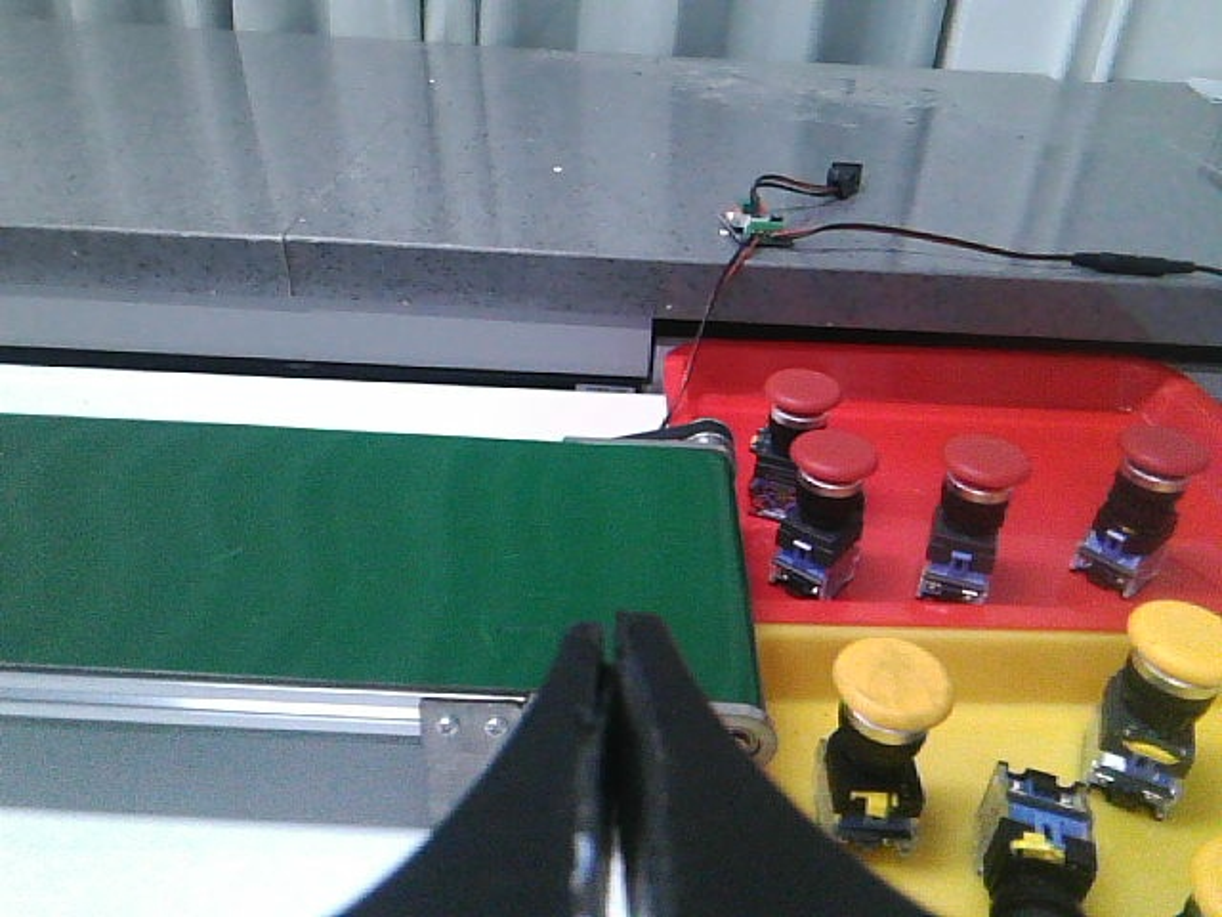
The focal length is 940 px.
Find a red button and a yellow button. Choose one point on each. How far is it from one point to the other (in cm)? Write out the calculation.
Red button: at (986, 463), depth ≈ 40.9 cm
Yellow button: at (892, 682), depth ≈ 30.3 cm
Difference in the image plane ≈ 9.9 cm
Depth difference = 40.9 - 30.3 = 10.6 cm
Distance = sqrt(difference in the image plane^2 + depth difference^2) = sqrt(9.9^2 + 10.6^2) = 14.5 cm
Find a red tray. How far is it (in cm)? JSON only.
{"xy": [1058, 405], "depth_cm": 60.5}
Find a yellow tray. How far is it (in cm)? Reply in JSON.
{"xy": [1028, 686], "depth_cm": 39.5}
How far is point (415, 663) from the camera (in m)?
0.31
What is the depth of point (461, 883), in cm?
6.4
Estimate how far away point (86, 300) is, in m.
0.59
